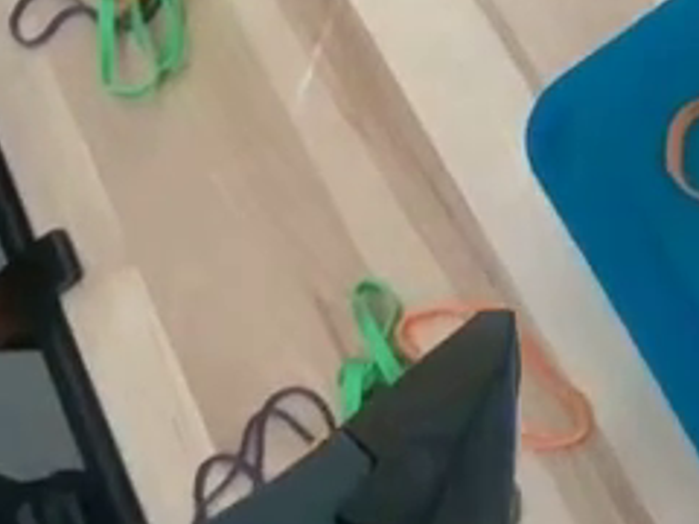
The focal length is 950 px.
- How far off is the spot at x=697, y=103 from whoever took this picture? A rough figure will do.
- Estimated at 28 cm.
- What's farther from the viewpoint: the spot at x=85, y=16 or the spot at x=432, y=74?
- The spot at x=85, y=16 is the more distant one.
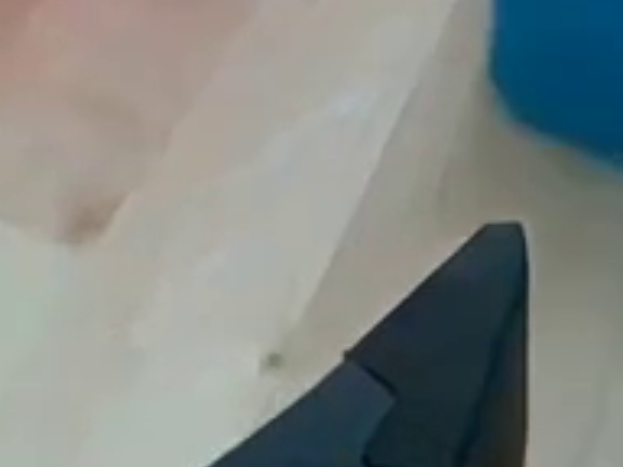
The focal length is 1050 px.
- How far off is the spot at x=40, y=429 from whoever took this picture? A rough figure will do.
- Estimated at 22 cm.
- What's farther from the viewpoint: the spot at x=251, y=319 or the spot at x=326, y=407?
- The spot at x=251, y=319 is the more distant one.
